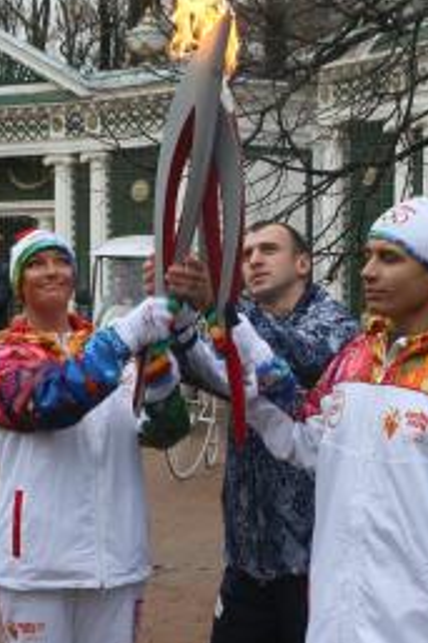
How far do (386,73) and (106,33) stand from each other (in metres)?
32.4

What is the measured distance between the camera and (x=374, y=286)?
3.44 meters

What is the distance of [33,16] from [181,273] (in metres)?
38.0

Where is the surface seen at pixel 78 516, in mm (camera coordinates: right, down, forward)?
(-390, 564, 4202)

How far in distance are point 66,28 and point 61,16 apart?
2.09 feet

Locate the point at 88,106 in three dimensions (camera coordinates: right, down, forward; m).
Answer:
(-2.17, -3.72, 25.74)

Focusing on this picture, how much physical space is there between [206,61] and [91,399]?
94 cm

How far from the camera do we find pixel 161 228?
3.83 metres

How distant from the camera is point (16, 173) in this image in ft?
89.7

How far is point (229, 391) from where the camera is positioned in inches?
154

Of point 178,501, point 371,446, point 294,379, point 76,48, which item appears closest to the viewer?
point 371,446

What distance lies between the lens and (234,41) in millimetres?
3877

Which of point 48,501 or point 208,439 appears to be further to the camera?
point 208,439

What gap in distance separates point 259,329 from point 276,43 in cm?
313

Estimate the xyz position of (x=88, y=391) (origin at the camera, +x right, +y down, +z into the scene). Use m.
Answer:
(-0.33, 0.19, 3.90)

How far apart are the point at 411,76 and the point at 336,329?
6.34 ft

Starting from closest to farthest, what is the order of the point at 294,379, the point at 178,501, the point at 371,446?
the point at 371,446
the point at 294,379
the point at 178,501

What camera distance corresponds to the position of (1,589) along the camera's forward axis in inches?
168

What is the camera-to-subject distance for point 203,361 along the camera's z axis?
157 inches

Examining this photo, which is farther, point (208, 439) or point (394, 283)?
point (208, 439)

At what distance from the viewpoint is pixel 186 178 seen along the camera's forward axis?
3806mm

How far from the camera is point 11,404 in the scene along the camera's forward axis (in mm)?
4031

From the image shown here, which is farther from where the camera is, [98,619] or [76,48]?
[76,48]
